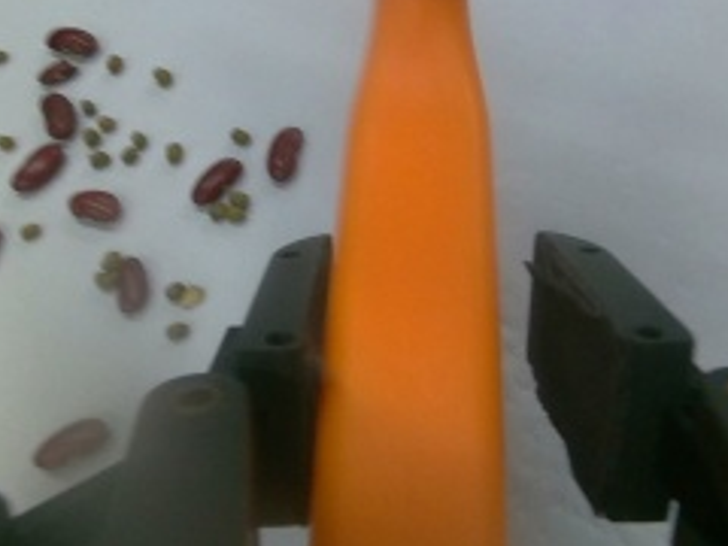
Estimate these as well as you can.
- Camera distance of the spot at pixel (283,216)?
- 172 mm
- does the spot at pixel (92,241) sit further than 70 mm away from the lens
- yes
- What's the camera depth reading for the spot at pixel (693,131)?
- 175 mm
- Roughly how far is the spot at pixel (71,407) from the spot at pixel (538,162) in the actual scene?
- 131 mm
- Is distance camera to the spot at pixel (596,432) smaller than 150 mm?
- yes
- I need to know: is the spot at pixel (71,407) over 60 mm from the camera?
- yes
